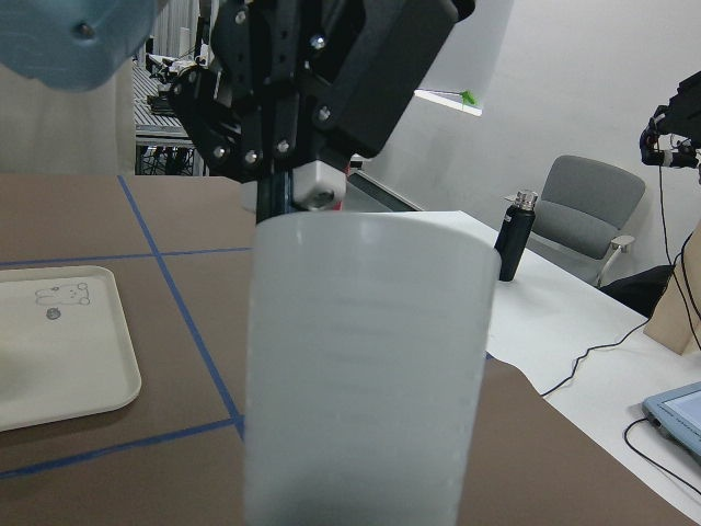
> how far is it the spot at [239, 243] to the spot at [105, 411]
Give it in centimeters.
Approx. 45.9 cm.
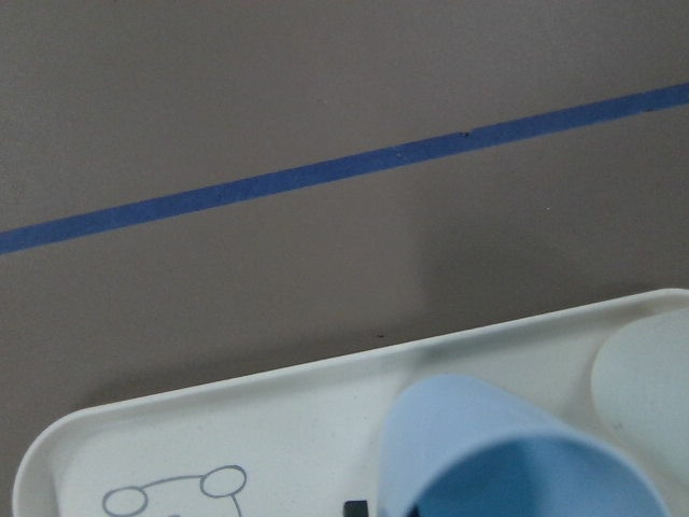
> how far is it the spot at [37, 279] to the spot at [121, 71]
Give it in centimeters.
Approx. 10.1 cm.
